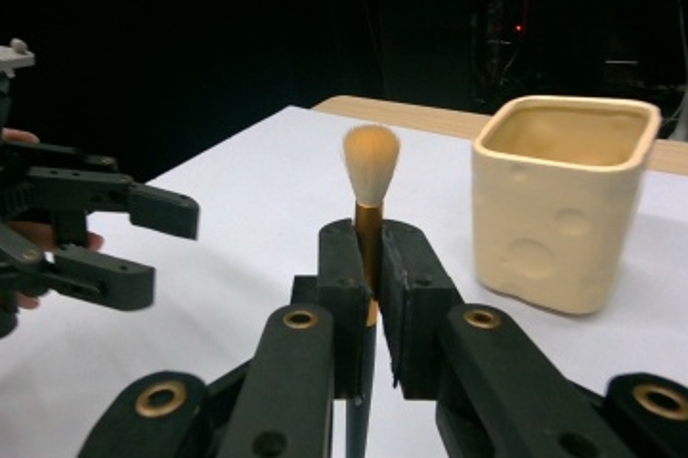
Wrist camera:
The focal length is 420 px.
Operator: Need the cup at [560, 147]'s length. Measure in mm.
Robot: 128 millimetres
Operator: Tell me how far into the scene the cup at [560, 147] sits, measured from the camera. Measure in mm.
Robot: 271 millimetres
